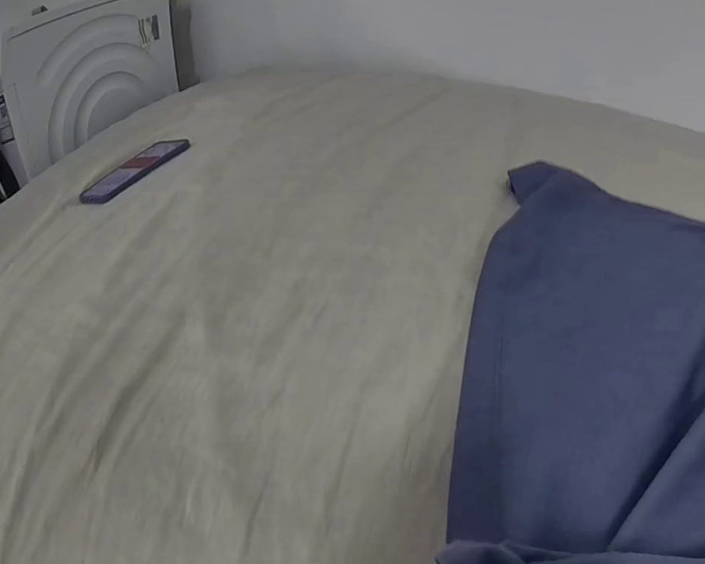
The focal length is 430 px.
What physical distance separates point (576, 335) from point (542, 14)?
0.99 meters

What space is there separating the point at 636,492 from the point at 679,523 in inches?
1.01

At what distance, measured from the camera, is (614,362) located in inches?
7.81

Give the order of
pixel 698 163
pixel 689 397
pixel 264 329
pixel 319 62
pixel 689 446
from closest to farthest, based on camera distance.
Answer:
pixel 689 446 → pixel 689 397 → pixel 264 329 → pixel 698 163 → pixel 319 62

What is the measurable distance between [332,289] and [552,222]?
17.7cm

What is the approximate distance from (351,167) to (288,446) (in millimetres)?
329

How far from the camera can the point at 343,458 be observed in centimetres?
19.6

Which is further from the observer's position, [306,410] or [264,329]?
[264,329]

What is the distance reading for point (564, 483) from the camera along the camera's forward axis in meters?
0.15

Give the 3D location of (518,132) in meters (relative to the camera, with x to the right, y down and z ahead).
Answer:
(0.217, -0.222, 0.561)

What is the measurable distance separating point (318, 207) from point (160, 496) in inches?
10.75

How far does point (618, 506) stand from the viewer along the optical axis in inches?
5.48

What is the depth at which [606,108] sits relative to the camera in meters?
0.81

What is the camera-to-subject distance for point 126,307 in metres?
0.32

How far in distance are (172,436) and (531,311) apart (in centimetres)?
22.2

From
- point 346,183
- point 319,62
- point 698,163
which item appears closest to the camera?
point 346,183

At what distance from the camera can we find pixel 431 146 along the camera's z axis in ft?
1.66

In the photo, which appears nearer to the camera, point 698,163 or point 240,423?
point 240,423

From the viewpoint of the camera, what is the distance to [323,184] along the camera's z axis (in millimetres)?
433

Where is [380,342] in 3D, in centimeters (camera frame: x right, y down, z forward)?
(1.7, 3.6, 25.4)

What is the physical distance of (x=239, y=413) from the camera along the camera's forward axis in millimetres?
225

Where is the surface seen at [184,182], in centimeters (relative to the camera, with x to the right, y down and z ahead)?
(-20.3, -12.3, 49.5)

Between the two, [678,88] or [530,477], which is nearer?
[530,477]
